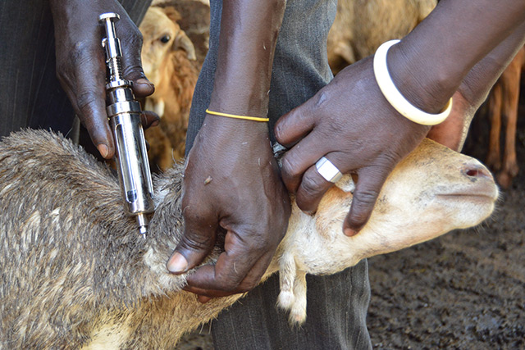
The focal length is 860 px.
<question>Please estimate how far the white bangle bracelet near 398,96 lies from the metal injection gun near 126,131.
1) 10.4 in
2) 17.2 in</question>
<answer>1</answer>
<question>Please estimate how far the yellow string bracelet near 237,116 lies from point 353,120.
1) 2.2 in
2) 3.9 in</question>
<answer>2</answer>
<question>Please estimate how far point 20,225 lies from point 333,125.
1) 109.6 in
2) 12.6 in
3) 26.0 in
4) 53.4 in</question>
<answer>2</answer>
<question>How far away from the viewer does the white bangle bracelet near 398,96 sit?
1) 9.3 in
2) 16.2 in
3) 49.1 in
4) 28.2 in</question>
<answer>4</answer>
